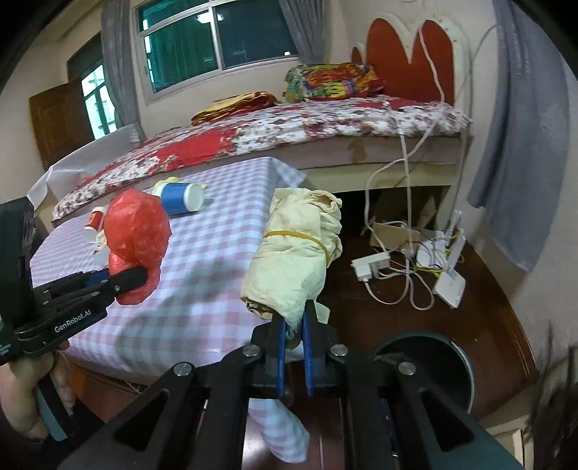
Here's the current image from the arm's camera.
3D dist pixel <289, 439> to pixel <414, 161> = 0.800 meters
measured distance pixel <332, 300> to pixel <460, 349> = 0.462 meters
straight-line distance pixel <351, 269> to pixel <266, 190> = 0.508 meters
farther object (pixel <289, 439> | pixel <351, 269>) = pixel <351, 269>
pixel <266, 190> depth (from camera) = 0.418 meters
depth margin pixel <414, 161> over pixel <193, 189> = 0.257 meters
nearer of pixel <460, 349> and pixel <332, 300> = pixel <460, 349>
